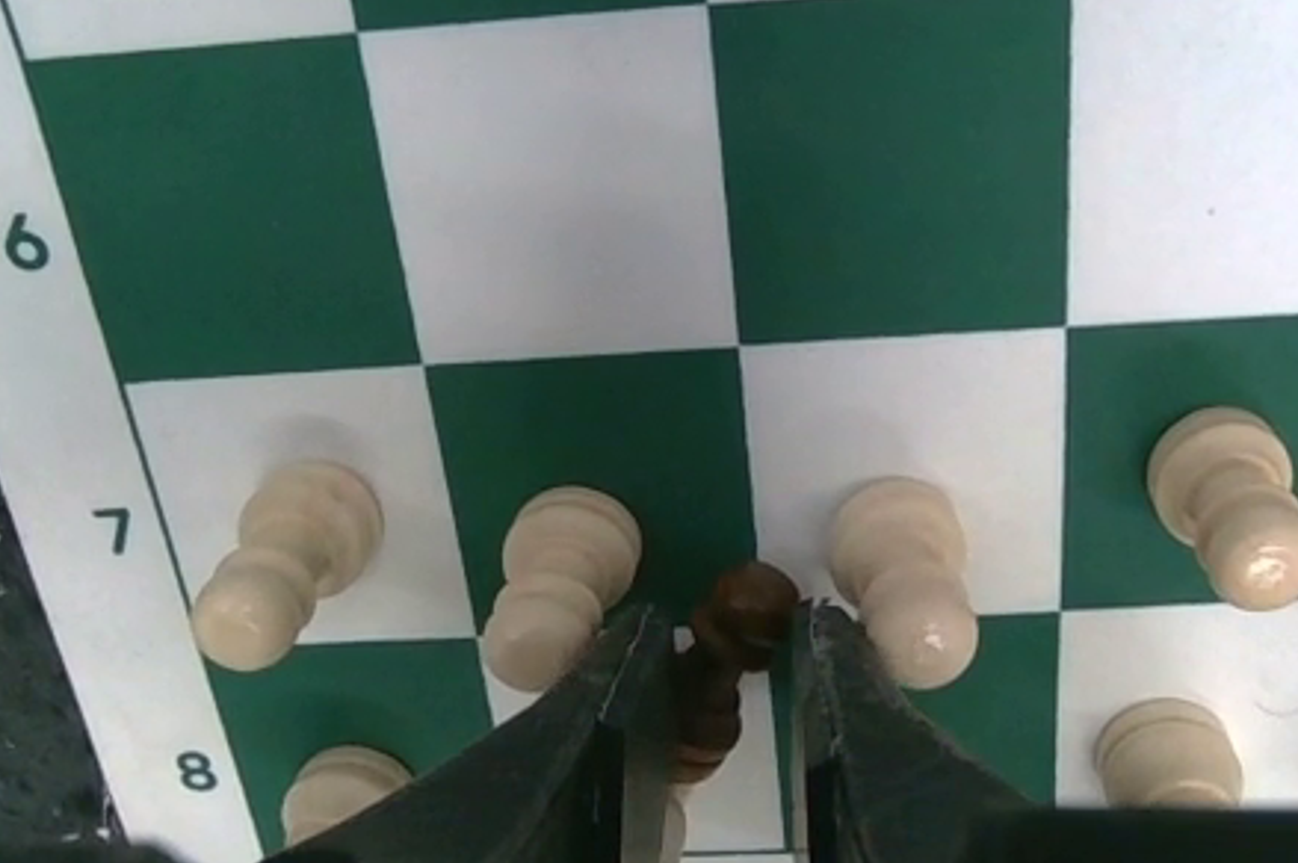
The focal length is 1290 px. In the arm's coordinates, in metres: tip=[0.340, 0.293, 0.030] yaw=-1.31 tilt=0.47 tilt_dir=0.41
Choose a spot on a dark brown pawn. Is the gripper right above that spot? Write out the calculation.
Dark brown pawn: pixel (740, 619)
Going straight down, the gripper lands at: (728, 613)
Offset right in the image ≈ 0.001 m
Offset up in the image ≈ 0.000 m
Image right, in the arm's axes = (cos(yaw), sin(yaw)) = (cos(-1.31), sin(-1.31)) = (0.258, -0.966)
Image up, in the arm's axes = (-sin(yaw), cos(yaw)) = (0.966, 0.258)
Move = offset right × image right + offset up × image up = 0.001 × (0.258, -0.966) + 0.000 × (0.966, 0.258) = (0.000, -0.001) m
Goal = tip + move = (0.340, 0.293) + (0.000, -0.001) = (0.340, 0.292) m
Length of the move = √(0.000² + (-0.001)²) = 0.001 m
Lined up (within 0.02 m)? 0.001 < 0.02, so yes
